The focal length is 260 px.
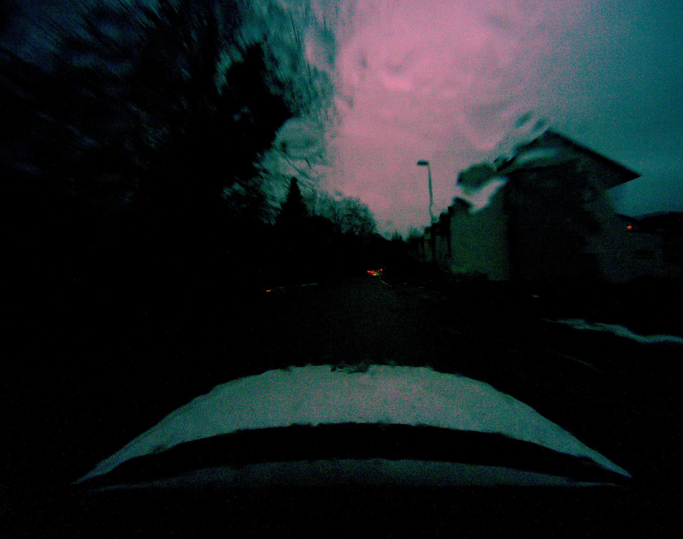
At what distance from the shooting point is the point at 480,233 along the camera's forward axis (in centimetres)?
1813

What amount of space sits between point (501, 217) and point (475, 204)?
6.34 feet

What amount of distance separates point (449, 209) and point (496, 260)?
483cm

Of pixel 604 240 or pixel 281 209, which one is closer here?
pixel 281 209

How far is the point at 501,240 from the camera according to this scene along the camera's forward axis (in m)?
17.9

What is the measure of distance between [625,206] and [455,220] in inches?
424

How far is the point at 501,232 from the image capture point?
1794 centimetres

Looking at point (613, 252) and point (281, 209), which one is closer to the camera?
point (281, 209)

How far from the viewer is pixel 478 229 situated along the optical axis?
18.2 meters

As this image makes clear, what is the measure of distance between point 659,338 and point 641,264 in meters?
18.1

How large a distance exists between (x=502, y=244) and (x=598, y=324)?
540 inches

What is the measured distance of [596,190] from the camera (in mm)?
17118

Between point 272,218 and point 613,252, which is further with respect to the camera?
point 613,252

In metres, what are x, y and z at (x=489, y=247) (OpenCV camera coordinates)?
(10.08, -1.41, 18.01)

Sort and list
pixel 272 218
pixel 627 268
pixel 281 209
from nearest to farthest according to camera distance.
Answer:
pixel 281 209
pixel 272 218
pixel 627 268

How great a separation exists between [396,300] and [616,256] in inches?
634

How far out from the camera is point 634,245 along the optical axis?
54.7ft

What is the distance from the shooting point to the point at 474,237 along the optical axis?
59.7 ft

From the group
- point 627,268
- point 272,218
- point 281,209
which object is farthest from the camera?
point 627,268

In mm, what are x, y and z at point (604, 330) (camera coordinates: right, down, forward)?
(5422, 1294, 5378)

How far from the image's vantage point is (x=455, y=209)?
18.4 metres

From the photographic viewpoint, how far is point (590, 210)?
1715 cm

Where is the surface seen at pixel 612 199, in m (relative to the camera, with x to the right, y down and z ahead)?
(17.68, -4.49, 16.96)
